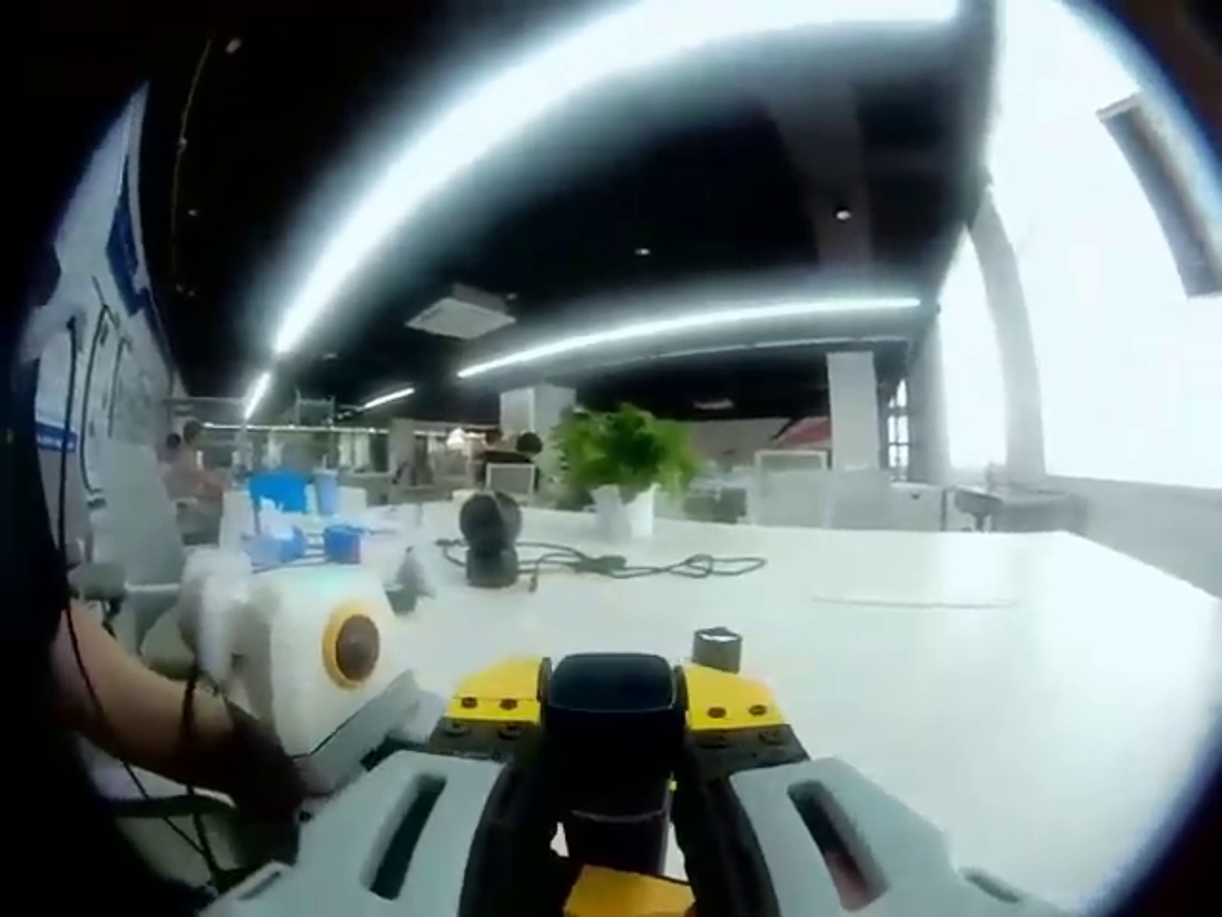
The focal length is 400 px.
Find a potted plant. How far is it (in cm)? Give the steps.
Position in the image: (625, 453)
Edges: (584, 492), (677, 422)
Size in pixels = √((677 - 584)² + (492 - 422)²) = 116 px
Physical size ≈ 25.6 cm
Distance from the camera = focal length × physical size / size in pixels = 400 × 25.6 / 116 = 88.3 cm
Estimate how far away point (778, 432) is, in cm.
478.7
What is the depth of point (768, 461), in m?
2.106
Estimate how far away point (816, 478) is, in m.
1.310
